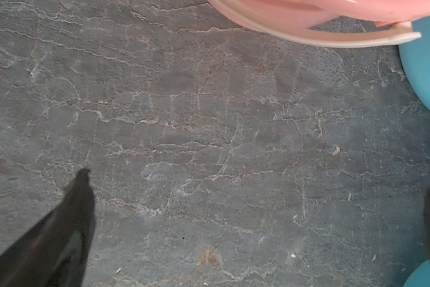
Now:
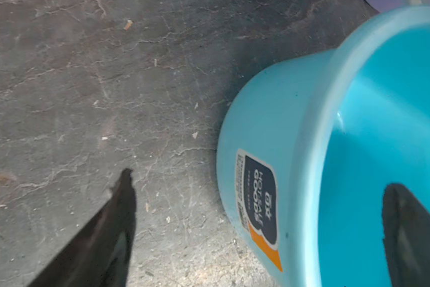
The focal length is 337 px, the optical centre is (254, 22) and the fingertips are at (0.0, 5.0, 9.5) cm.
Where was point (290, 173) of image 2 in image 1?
out of view
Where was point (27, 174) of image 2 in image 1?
[230, 263]
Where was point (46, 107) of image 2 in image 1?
[259, 204]
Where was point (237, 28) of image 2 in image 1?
[425, 189]
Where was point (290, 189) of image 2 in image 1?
out of view
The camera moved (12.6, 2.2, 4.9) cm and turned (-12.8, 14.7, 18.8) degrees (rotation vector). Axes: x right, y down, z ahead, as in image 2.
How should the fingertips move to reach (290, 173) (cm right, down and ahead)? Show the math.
Match in image 1: out of view, so can't triangulate
Estimated depth ≈ 15.8 cm
Right of the camera ≈ 1.7 cm
Down from the camera ≈ 6.7 cm
From the fingertips = (right, down, depth) − fingertips = (1.7, 6.7, 15.8) − (0.0, 5.0, 9.5) = (1.7, 1.7, 6.3) cm
Would the fingertips close on that exact spot? no
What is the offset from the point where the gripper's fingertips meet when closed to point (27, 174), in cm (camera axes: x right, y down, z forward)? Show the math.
Match in image 1: (230, 263)
Lens distortion: small
Without the rotation = (230, 263) rotated by (12.8, -14.7, -18.8) degrees = (211, 177)
Disparity in x = 211 − 27 = 184 px
Pixels from centre = 211 − 254 = -43 px
Depth = (focal length × move right − pixels from centre × move ahead) / disparity = (337 × 12.6 − (-43) × 4.9) / 184 = (4246.2 − (-210.7)) / 184 = 4456.9 / 184 = 24.2 cm
Right of the camera ≈ -16.4 cm
Down from the camera ≈ 10.3 cm
From the fingertips = (right, down, depth) − fingertips = (-16.4, 10.3, 24.2) − (0.0, 5.0, 9.5) = (-16.4, 5.3, 14.7) cm
Would the fingertips close on that exact spot? no
